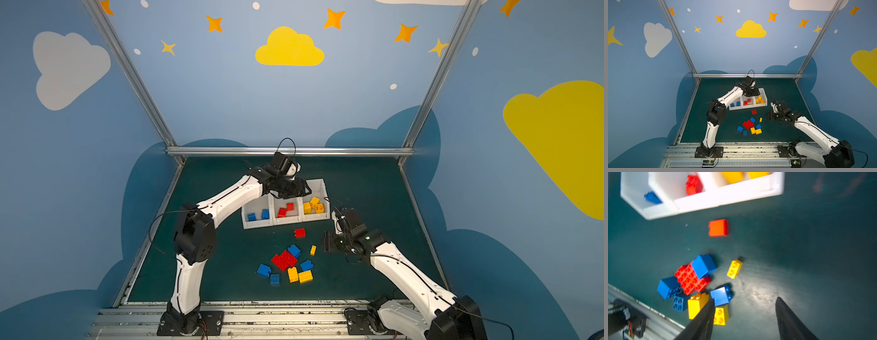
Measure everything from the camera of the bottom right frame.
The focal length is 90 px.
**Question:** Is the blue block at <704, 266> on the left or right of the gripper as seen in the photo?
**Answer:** That's left.

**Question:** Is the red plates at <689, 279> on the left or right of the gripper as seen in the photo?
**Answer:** That's left.

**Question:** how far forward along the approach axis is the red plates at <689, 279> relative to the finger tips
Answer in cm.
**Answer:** That'd be 11.2 centimetres.

